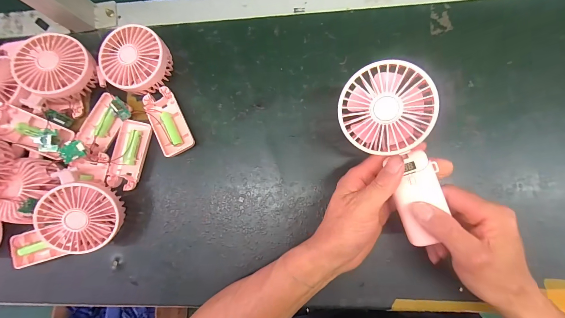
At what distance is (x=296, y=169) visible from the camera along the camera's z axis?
1.128ft

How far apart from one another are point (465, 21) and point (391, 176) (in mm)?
260

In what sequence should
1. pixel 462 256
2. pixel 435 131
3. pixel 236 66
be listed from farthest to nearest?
pixel 236 66
pixel 435 131
pixel 462 256

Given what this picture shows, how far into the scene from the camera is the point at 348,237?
242 mm

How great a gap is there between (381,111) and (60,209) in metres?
0.38

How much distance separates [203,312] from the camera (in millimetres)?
288

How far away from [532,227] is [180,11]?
0.55m

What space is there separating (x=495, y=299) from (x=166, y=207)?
1.232 ft

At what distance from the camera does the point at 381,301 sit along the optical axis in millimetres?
318

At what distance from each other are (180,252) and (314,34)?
35.0 cm

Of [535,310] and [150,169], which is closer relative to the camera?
[535,310]

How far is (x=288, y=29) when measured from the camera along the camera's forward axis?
1.200 ft

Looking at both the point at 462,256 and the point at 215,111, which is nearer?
the point at 462,256

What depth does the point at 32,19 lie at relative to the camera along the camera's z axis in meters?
0.41

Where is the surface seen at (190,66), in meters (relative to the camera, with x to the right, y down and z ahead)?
(-0.136, -0.136, 0.379)

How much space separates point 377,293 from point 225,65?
36.5 centimetres

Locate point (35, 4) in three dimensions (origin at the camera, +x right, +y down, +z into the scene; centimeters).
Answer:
(-32.1, -20.0, 33.3)

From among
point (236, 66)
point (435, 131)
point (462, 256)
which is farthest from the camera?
point (236, 66)

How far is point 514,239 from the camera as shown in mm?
225

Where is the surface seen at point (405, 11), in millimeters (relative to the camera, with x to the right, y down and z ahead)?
(167, -200, 348)

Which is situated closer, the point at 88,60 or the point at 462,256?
the point at 462,256

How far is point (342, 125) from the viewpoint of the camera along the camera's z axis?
25.8 cm

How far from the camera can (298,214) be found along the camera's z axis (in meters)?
0.34
